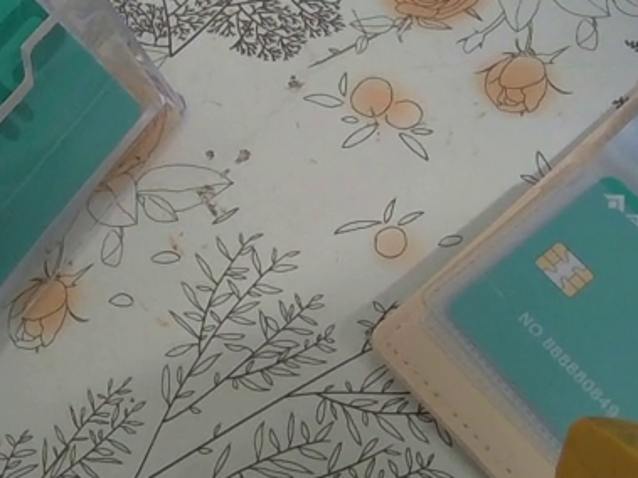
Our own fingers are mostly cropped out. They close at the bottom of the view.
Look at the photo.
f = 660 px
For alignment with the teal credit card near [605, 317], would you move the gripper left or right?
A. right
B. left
A.
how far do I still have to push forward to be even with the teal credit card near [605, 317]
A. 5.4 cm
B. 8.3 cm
A.
